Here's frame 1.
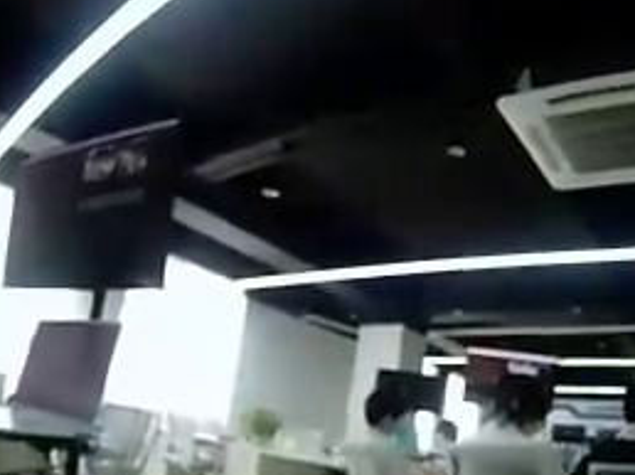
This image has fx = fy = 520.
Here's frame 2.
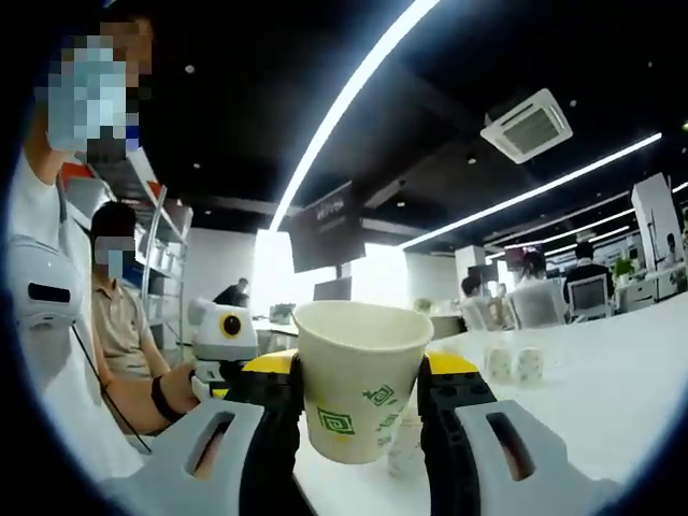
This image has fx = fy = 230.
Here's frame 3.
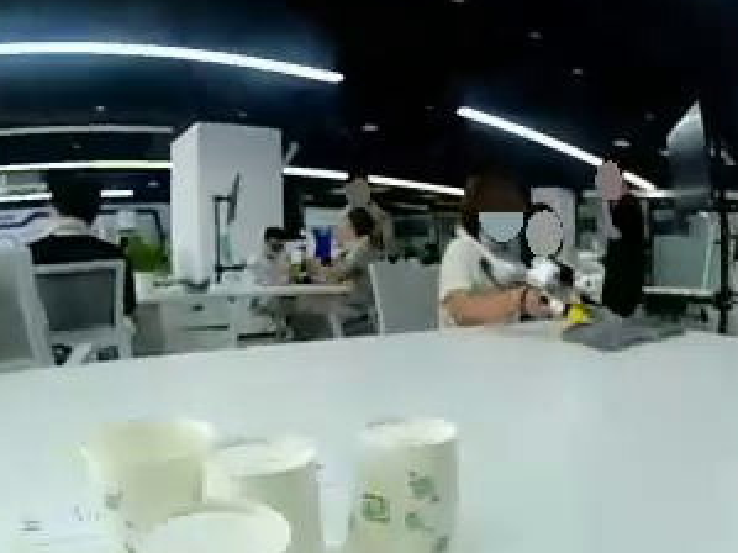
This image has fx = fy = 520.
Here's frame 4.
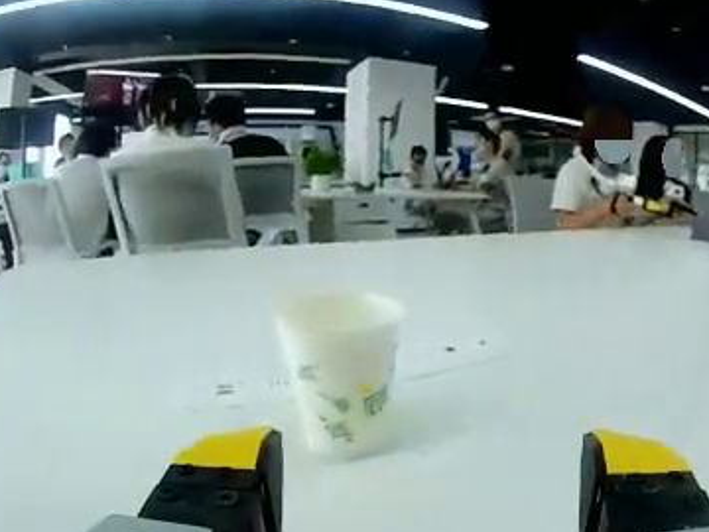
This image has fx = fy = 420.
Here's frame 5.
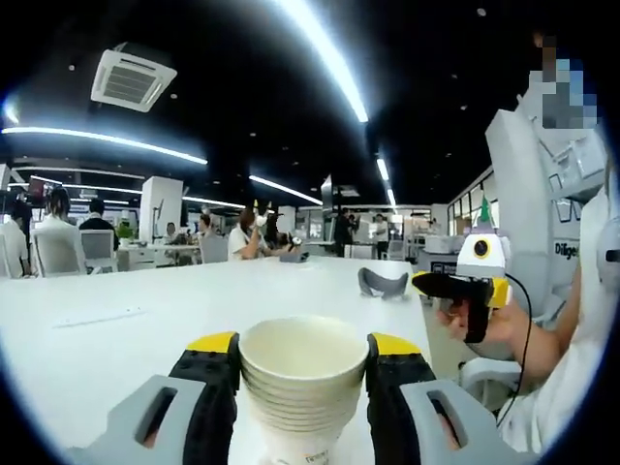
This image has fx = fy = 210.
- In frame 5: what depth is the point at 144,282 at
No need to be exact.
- 2 ft
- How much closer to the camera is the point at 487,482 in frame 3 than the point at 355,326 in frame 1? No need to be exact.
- 21 ft
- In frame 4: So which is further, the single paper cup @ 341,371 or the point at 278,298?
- the point at 278,298
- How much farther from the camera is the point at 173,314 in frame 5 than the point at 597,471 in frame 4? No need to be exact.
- 1 ft
